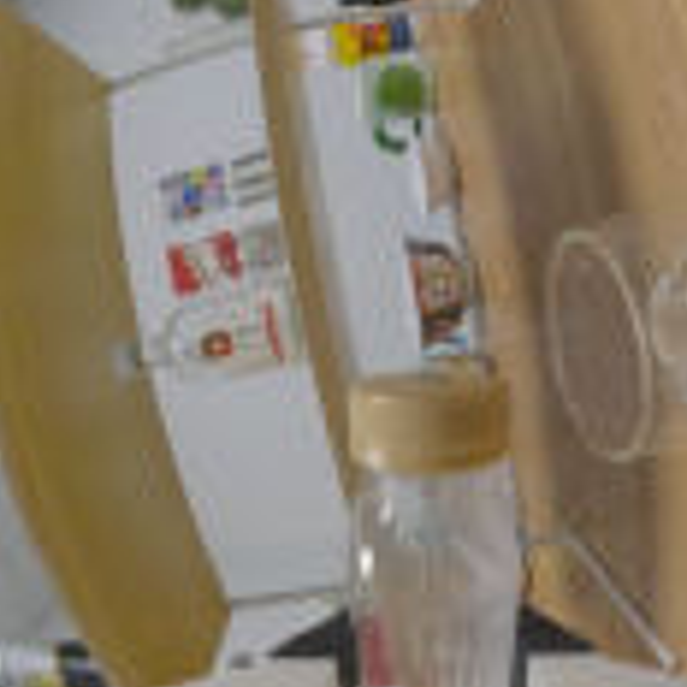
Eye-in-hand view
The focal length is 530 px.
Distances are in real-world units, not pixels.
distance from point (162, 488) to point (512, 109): 0.391 m
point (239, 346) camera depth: 0.215 m
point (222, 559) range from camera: 2.152 m
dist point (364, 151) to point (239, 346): 1.922 m
